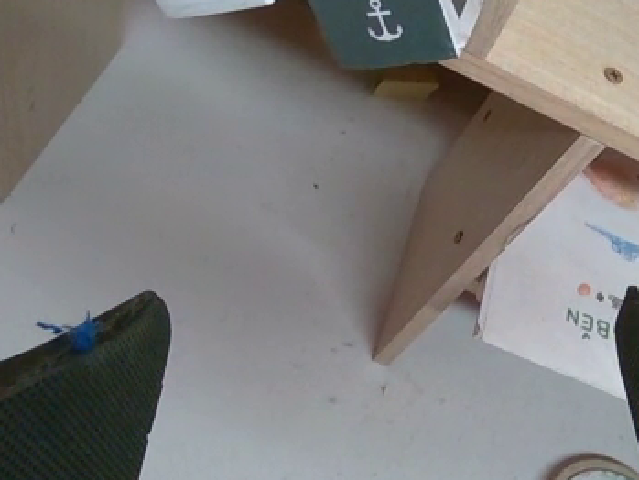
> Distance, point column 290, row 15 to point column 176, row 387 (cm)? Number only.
32.4
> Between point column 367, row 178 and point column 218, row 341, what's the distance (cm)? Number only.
16.9
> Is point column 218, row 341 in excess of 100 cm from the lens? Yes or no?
no
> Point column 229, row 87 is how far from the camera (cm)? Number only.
53.6
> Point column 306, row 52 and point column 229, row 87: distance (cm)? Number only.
7.8
